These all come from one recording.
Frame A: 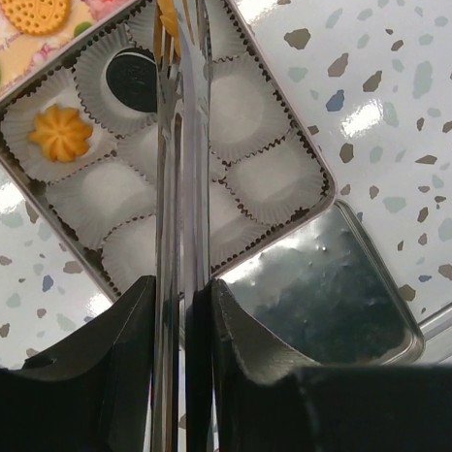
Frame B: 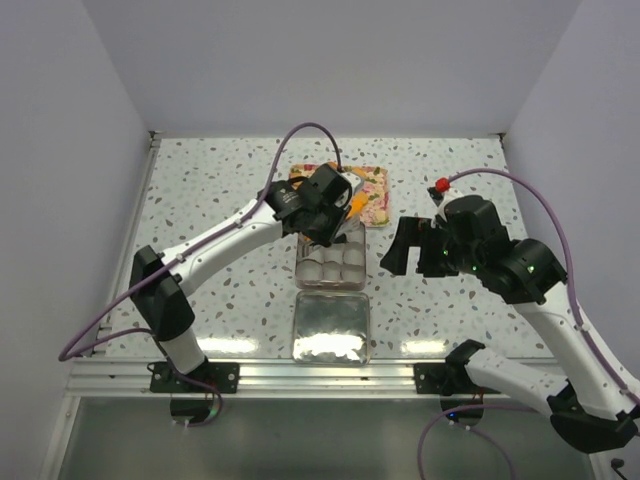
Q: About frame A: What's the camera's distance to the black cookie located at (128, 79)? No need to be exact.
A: 0.26 m
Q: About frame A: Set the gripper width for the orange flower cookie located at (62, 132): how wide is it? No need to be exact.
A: 0.04 m
